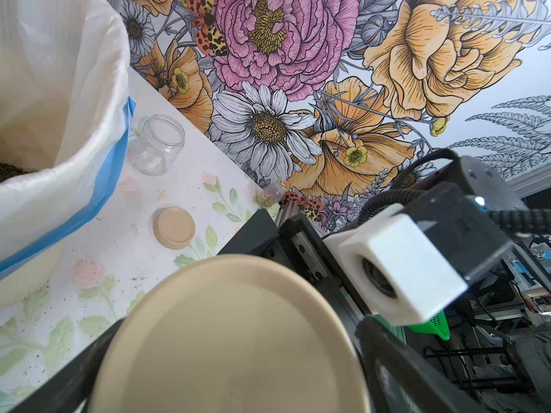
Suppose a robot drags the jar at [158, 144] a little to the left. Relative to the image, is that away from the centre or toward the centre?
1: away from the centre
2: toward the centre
1: away from the centre
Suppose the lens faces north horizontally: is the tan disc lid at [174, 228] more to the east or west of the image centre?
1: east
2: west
2: west
